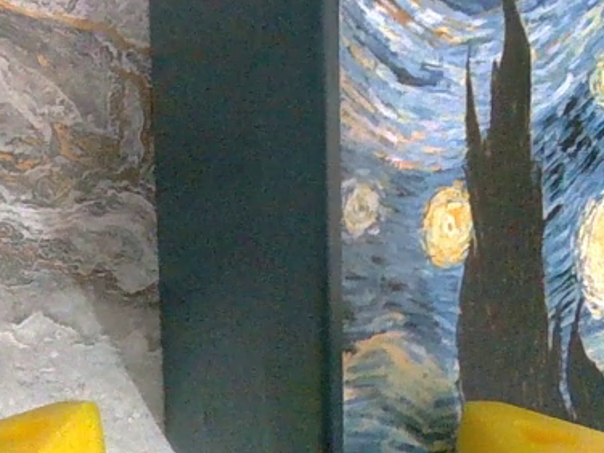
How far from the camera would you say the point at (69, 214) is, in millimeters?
133

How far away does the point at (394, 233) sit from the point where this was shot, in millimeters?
84

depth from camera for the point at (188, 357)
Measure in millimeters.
131

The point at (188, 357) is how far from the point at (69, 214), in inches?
1.6

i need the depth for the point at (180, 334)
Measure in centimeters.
13.4

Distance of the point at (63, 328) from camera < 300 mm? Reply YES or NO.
YES.

